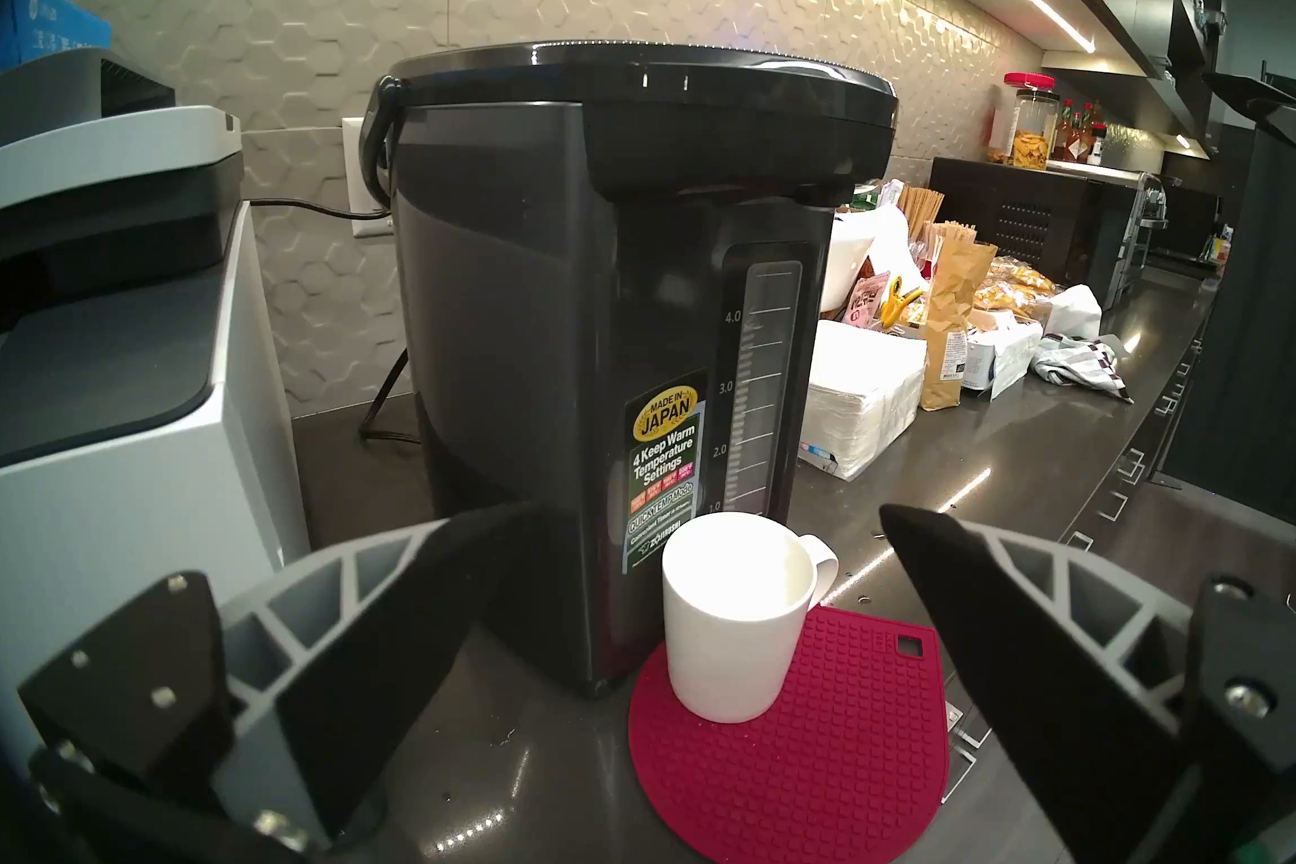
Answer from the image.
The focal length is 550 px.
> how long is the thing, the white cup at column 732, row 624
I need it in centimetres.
11.4 centimetres
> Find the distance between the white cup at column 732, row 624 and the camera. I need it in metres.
0.248 metres
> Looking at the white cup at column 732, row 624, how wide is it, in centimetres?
7.0 centimetres
